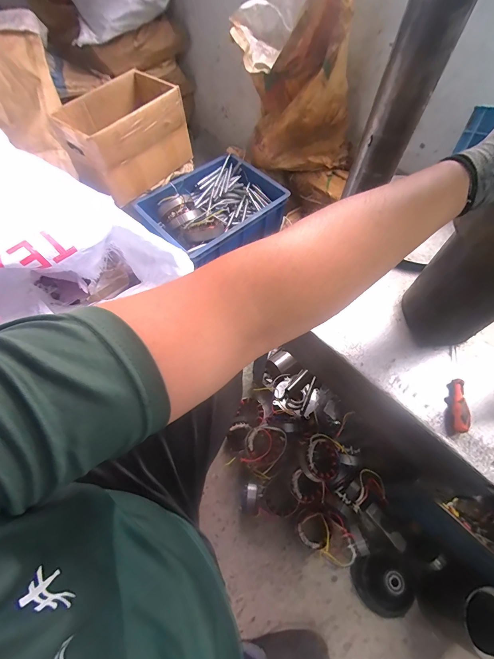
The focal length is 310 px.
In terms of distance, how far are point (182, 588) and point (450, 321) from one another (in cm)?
50.8

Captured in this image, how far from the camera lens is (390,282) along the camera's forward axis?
59.2 centimetres

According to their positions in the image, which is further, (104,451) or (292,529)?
(292,529)

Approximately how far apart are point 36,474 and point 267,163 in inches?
46.78

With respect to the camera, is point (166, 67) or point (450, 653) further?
point (166, 67)

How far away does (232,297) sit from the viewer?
207 millimetres

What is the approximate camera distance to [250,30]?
35.24 inches

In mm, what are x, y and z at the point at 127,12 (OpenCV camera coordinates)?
(-431, -1147, 1105)

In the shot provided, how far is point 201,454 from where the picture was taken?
485mm

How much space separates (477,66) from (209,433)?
1.093m

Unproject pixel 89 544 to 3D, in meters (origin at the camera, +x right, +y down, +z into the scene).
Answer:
(-0.131, 0.178, 0.254)

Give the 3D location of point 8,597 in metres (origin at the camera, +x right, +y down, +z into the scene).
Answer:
(-0.121, 0.135, 0.154)

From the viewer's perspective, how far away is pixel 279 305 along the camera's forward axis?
0.219 meters

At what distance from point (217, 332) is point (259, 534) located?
760 mm

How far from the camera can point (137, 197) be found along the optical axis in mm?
930

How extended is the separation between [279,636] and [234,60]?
6.072 ft

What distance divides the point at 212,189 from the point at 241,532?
3.356ft

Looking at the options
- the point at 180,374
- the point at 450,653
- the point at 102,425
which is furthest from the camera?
the point at 450,653

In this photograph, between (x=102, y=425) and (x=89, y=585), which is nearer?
(x=102, y=425)

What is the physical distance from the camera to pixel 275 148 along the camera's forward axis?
1.050m

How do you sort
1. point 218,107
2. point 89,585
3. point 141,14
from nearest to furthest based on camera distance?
point 89,585
point 141,14
point 218,107

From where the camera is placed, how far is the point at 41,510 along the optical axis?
0.647 ft

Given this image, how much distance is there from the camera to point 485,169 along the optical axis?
11.06 inches
